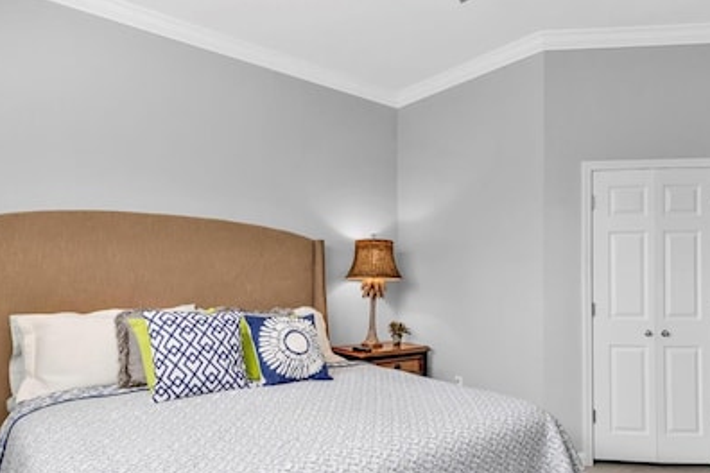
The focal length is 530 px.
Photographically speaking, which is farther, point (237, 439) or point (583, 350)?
point (583, 350)

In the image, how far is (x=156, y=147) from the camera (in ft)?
10.7

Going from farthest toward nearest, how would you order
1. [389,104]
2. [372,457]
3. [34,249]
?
[389,104]
[34,249]
[372,457]

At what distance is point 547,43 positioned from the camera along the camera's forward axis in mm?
3613

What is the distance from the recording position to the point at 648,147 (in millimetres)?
3521

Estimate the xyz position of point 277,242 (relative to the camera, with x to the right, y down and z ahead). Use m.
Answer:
(-0.54, 0.05, 3.69)

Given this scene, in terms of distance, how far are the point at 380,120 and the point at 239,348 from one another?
265 centimetres

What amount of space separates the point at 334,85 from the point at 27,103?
2122 mm

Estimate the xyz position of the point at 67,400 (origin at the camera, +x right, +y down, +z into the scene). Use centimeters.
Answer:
(-123, 70, 223)

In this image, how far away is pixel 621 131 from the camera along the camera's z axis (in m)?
3.56

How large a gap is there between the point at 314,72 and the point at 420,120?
98 centimetres

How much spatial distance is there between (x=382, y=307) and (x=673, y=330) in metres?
2.13

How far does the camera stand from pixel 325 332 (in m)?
3.45

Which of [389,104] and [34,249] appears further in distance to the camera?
[389,104]

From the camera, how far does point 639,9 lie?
330 centimetres

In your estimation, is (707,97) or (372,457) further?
(707,97)

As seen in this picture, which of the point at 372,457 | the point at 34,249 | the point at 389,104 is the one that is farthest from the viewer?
the point at 389,104

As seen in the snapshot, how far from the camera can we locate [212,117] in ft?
11.6

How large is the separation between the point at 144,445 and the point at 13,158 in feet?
6.29

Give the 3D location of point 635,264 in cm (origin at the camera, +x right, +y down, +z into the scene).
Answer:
(185, 19, 347)

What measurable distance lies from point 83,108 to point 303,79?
158 cm

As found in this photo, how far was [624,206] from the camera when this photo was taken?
3.51 metres

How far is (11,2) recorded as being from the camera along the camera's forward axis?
287cm
